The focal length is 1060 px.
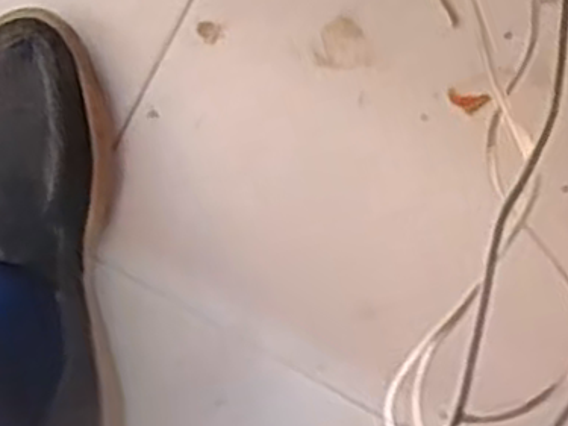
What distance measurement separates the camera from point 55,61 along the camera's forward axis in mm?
568

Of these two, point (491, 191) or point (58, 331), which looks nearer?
point (58, 331)

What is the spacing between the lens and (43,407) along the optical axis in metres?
0.522

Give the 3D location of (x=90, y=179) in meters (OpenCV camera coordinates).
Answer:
(-0.107, -0.018, 0.575)

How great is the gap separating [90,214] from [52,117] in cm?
5.9

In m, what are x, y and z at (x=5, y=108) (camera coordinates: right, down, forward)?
(-0.151, -0.057, 0.560)

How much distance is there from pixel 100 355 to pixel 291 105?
182mm

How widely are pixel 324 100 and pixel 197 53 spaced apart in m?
0.079

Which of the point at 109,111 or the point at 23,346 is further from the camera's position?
the point at 109,111

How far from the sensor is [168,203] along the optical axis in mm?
615

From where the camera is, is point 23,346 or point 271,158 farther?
point 271,158

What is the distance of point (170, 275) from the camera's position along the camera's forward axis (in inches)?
24.30

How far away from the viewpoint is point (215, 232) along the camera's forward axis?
61.9cm

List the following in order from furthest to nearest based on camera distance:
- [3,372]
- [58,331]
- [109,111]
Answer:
[109,111] > [58,331] > [3,372]

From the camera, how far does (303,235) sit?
622 mm

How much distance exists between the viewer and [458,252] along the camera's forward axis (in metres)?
0.620

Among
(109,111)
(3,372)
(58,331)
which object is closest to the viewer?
(3,372)

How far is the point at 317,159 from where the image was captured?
622 millimetres

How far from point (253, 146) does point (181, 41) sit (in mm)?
74

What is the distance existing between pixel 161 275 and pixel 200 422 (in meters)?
0.090

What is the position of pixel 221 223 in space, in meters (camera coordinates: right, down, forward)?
(-0.037, 0.006, 0.618)

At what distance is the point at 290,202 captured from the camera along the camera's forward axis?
0.621 m

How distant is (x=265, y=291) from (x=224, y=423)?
3.19 inches
